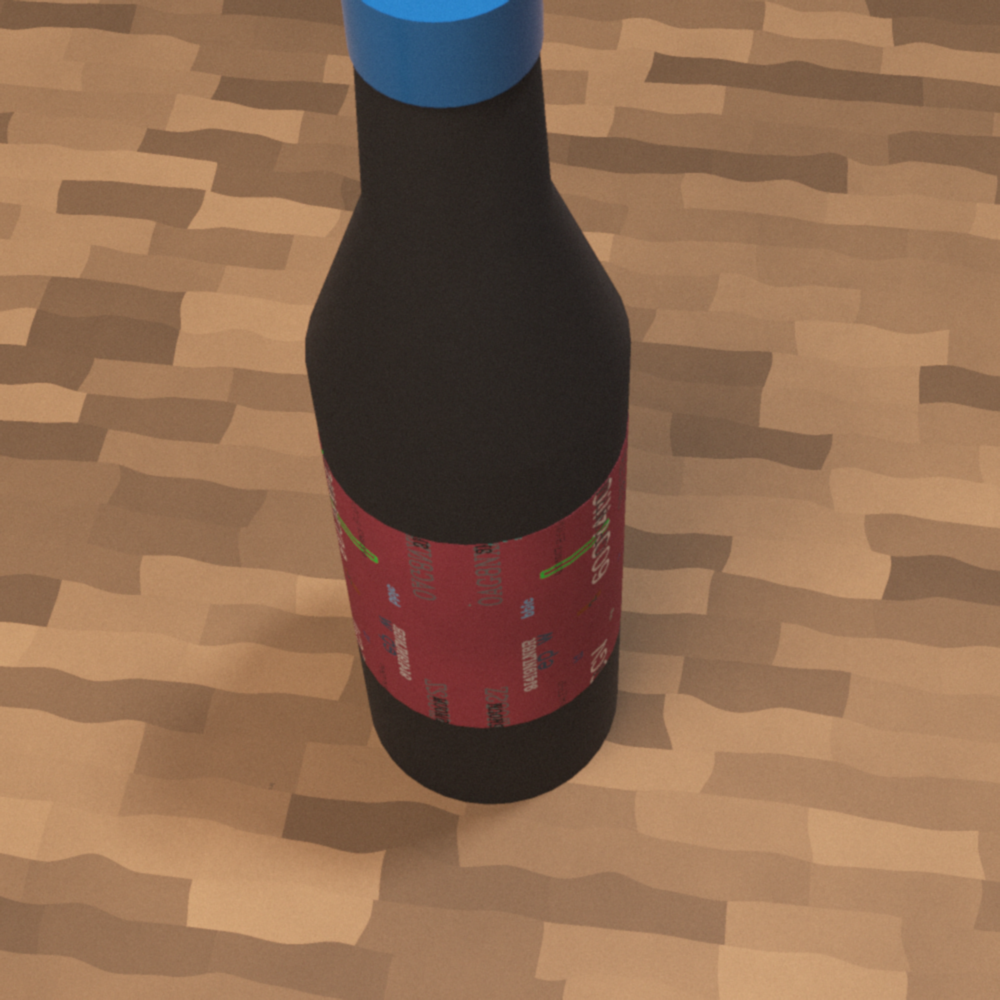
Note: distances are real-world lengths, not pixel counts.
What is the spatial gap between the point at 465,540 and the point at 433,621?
33mm

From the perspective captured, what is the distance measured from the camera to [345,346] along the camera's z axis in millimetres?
350

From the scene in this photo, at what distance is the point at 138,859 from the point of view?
465 mm

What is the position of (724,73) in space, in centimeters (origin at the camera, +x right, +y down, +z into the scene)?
(6.6, -12.6, 59.5)

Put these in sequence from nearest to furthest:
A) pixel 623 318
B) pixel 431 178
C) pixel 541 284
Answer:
1. pixel 431 178
2. pixel 541 284
3. pixel 623 318

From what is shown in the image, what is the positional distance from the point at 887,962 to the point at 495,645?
12.0 centimetres

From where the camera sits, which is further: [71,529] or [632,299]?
[632,299]

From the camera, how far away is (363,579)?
0.405 metres

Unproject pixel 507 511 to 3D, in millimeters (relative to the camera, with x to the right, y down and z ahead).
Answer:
(1, 2, 365)

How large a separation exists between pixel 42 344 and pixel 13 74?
0.342 ft

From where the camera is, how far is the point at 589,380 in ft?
1.163

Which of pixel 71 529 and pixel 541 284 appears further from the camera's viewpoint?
pixel 71 529

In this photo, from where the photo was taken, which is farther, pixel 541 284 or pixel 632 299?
pixel 632 299

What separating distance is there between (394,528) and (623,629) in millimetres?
131

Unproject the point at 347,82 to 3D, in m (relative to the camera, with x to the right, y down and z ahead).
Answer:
(-0.045, -0.124, 0.598)

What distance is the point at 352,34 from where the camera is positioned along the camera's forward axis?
29.7 cm

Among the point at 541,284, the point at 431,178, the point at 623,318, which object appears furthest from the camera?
the point at 623,318

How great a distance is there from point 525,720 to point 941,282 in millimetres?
194

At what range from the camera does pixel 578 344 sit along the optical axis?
349 mm

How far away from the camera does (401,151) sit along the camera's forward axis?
12.18 inches

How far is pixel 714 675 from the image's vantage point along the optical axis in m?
0.486

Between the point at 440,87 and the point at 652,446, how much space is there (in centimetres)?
23.8

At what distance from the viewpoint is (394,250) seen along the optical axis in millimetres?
330
